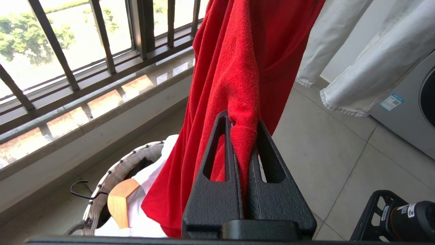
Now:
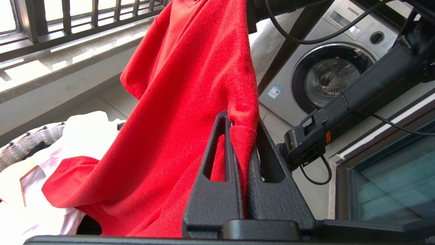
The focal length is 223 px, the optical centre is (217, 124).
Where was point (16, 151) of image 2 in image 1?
[125, 167]
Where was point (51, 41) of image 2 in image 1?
[156, 56]
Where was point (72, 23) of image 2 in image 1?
[175, 36]
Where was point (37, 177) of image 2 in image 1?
[139, 195]
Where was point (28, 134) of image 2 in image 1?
[134, 152]
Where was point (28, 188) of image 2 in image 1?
[132, 206]
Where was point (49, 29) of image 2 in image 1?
[156, 44]
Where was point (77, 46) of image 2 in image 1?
[178, 58]
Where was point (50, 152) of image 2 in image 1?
[150, 173]
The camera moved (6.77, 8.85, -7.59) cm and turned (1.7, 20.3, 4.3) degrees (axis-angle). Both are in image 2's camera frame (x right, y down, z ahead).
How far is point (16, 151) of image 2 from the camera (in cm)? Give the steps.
Match in image 1: (125, 167)
Lens distortion: small
Corrected for the turn = (125, 167) rotated by (-1.7, -20.3, -4.3) degrees = (15, 198)
Disparity in y = 198 - 151 = 47 px
Pixels from centre = 198 - 124 = 74 px
Depth = (focal length * move down - pixels from centre * move ahead) / disparity = (223 * 8.85 - 74 * (-7.59)) / 47 = (1973.55 - (-561.66)) / 47 = 2535.21 / 47 = 53.9 cm
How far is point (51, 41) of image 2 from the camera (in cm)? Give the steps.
Match in image 1: (156, 56)
Lens distortion: small
Corrected for the turn = (156, 56) rotated by (-1.7, -20.3, -4.3) degrees = (52, 60)
Disparity in y = 60 - 41 = 19 px
Pixels from centre = 60 - 124 = -64 px
Depth = (focal length * move down - pixels from centre * move ahead) / disparity = (223 * 8.85 - (-64) * (-7.59)) / 19 = (1973.55 - 485.76) / 19 = 1487.79 / 19 = 78.3 cm
